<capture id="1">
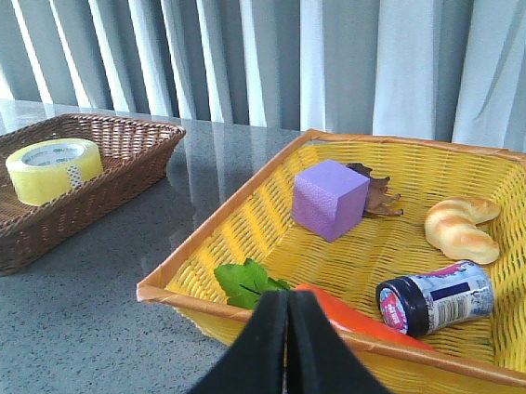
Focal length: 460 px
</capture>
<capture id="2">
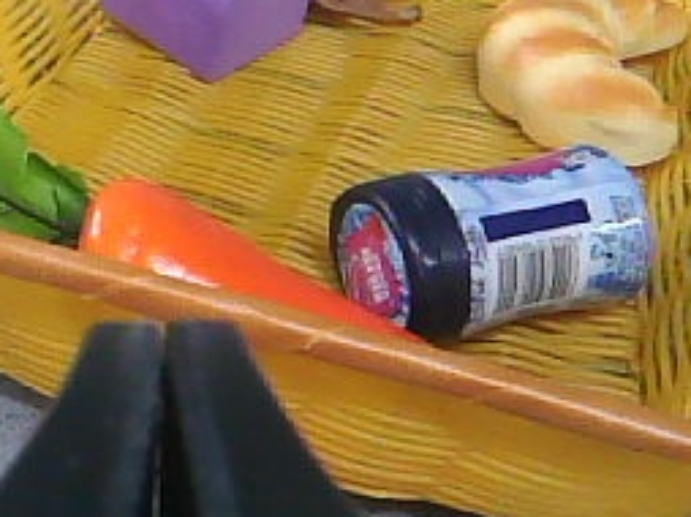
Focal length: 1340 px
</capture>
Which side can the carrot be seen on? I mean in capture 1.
right
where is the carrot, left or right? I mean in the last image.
left
